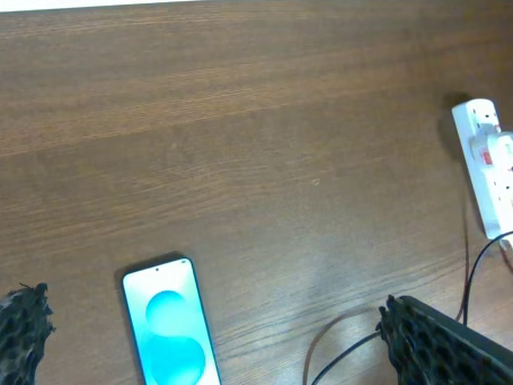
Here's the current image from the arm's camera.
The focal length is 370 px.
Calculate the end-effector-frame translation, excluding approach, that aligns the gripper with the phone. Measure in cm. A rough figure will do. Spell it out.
left five centimetres / down twenty-four centimetres

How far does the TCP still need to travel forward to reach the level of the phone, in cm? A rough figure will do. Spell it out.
nineteen centimetres

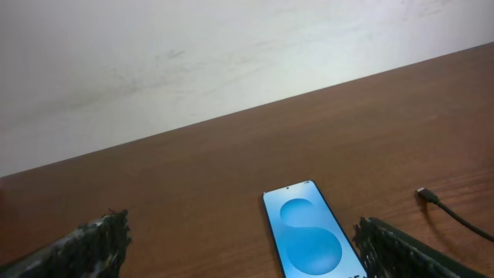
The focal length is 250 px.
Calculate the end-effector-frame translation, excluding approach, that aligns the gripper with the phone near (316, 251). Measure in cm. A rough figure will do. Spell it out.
right seven centimetres / down fifteen centimetres

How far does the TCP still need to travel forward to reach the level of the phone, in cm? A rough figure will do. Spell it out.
eleven centimetres

